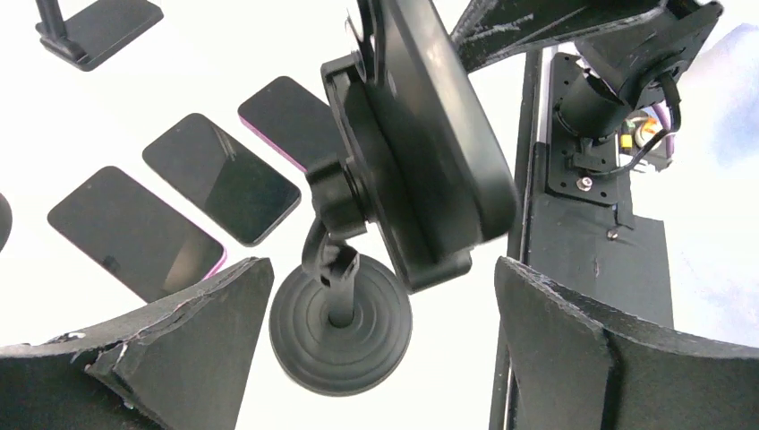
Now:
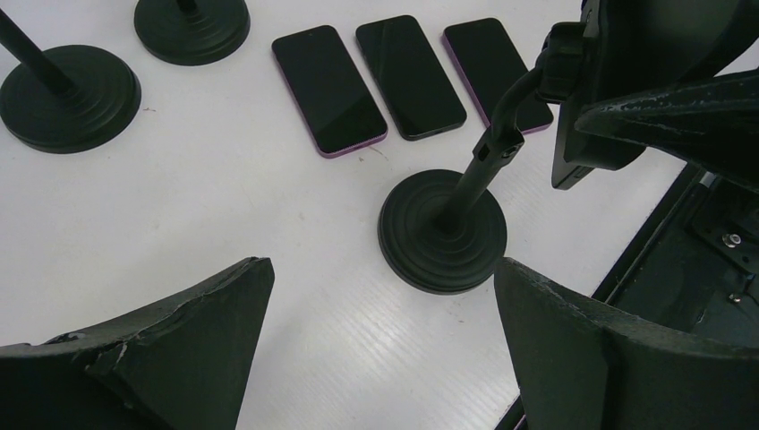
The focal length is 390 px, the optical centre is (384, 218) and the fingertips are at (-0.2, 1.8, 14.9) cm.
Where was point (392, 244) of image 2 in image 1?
[306, 359]
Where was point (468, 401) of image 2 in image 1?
out of view
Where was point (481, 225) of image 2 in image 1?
[375, 295]
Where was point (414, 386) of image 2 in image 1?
out of view
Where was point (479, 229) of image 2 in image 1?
[375, 301]
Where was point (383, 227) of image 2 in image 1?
[285, 351]
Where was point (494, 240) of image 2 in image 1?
[395, 303]
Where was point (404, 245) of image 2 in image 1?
[318, 354]
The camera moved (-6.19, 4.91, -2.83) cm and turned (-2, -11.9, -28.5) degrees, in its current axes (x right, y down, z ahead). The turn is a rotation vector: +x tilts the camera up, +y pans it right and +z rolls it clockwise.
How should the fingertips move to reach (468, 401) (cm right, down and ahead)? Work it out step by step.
Same point in image 1: out of view, so can't triangulate
Depth by eye: about 29.7 cm
Right of the camera = (x - centre x) * depth / focal length = (468 - 384) * 29.7 / 390 = 6.4 cm
Down from the camera = (y - centre y) * depth / focal length = (401 - 218) * 29.7 / 390 = 13.9 cm
Offset = (right, down, depth) - fingertips = (6.4, 13.9, 29.7) - (-0.2, 1.8, 14.9) = (6.6, 12.1, 14.8) cm
If I closed now, would that point be between the fingertips? no
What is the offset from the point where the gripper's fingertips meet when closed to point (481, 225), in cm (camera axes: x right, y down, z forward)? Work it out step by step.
Same point in image 1: (375, 295)
Lens distortion: small
Corrected for the turn = (375, 295) rotated by (2, 11.9, 28.5) degrees = (421, 288)
Shift in y = 288 - 225 = 63 px
Pixels from centre = 288 - 218 = 70 px
Depth = (focal length * move down - pixels from centre * move ahead) / shift = (390 * 4.91 - 70 * (-2.83)) / 63 = (1914.9 - (-198.1)) / 63 = 2113 / 63 = 33.5 cm
Right of the camera = (x - centre x) * depth / focal length = (481 - 384) * 33.5 / 390 = 8.3 cm
Down from the camera = (y - centre y) * depth / focal length = (225 - 218) * 33.5 / 390 = 0.6 cm
Offset = (right, down, depth) - fingertips = (8.3, 0.6, 33.5) - (-0.2, 1.8, 14.9) = (8.5, -1.2, 18.6) cm
If I closed now, would that point be between the fingertips? no
